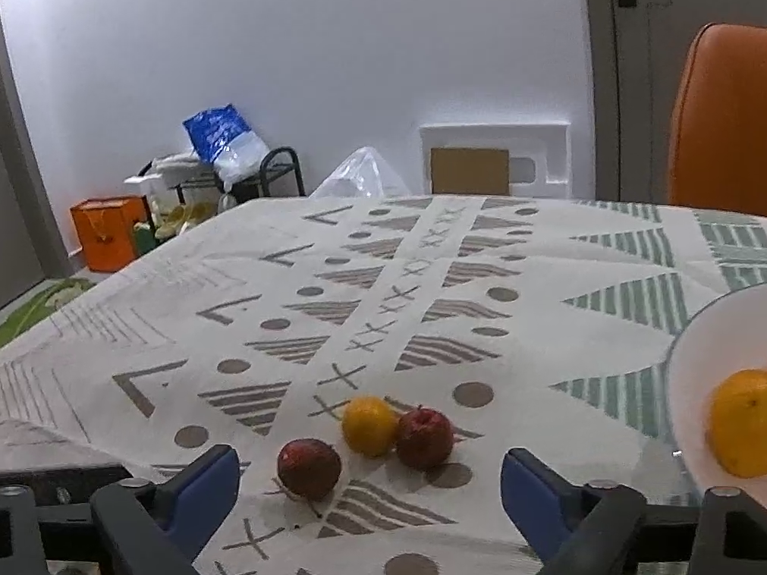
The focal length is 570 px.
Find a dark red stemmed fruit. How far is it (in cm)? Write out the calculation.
Pixel: (307, 467)
Edge pixels: (278, 455), (338, 479)
Size in the image = √((338 − 278)² + (479 − 455)²) = 65 px
True size ≈ 2.5 cm
Distance = focal length × true size ÷ size in the image = 570 × 2.5 ÷ 65 = 21.9 cm
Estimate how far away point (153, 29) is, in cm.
191.3
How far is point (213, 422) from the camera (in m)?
0.271
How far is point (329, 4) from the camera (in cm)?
161.8
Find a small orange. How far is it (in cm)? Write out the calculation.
Pixel: (371, 422)
Edge pixels: (363, 454), (375, 397)
Size in the image = √((375 − 363)² + (454 − 397)²) = 58 px
True size ≈ 2.5 cm
Distance = focal length × true size ÷ size in the image = 570 × 2.5 ÷ 58 = 24.6 cm
